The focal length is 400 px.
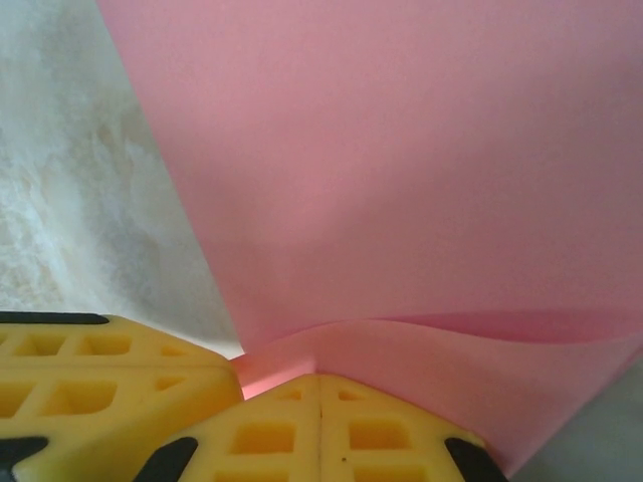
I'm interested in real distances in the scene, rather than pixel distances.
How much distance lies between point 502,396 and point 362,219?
37 millimetres

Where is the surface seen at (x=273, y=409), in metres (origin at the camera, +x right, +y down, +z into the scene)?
(-0.009, 0.030, 0.073)

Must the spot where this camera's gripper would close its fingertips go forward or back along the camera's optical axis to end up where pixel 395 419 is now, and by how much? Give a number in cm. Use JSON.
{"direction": "back", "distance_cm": 2.4}

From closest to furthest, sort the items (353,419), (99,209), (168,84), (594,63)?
(594,63), (353,419), (168,84), (99,209)

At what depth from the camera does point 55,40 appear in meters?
0.121

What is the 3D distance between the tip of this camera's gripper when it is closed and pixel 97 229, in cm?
10.6

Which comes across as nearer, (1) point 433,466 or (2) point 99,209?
(1) point 433,466

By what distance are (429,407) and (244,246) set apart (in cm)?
5.3

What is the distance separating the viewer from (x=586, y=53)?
0.044 meters

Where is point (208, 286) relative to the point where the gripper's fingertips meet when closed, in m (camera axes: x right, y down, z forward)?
(-0.032, -0.024, 0.015)

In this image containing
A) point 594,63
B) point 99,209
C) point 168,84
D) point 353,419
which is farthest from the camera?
point 99,209

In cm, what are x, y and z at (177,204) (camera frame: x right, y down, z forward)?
(-3.9, -1.1, 10.6)

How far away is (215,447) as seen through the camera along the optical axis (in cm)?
6.1

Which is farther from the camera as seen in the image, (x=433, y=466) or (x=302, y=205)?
(x=302, y=205)

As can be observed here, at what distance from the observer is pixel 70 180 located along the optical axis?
0.480 ft

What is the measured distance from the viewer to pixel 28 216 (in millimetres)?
192

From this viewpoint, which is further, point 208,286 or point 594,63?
point 208,286

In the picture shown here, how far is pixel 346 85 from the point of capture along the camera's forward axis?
2.53 inches

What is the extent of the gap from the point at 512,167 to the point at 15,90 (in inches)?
7.30

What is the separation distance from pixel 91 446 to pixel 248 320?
0.047 metres

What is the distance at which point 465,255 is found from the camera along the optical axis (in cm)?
6.0

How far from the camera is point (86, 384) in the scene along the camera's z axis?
0.232 ft

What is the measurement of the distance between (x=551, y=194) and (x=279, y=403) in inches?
2.29

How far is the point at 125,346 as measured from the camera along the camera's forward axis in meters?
0.087

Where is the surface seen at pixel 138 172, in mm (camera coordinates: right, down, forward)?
(-53, -21, 114)

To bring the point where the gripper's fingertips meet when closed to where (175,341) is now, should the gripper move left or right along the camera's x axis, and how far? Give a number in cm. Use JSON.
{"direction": "left", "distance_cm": 3.4}

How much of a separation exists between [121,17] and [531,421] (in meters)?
0.123
